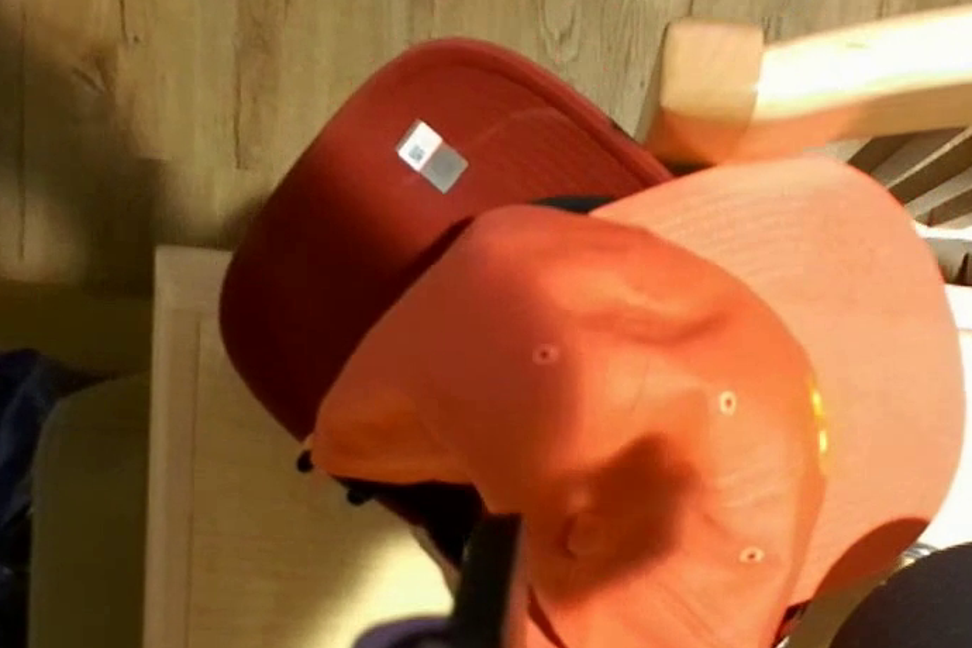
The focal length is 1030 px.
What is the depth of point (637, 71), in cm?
118.4
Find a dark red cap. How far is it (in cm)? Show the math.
Position in the image: (403, 221)
Edge pixels: (222, 337), (572, 89)
Size in the image = √((572 - 222)² + (337 - 89)²) = 429 px
Physical size ≈ 17.0 cm
Depth = focal length · physical size / size in the image = 1030 · 17.0 / 429 = 40.8 cm
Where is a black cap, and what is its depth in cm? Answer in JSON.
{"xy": [965, 631], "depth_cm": 36.1}
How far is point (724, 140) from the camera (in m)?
0.365
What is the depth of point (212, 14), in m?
1.157
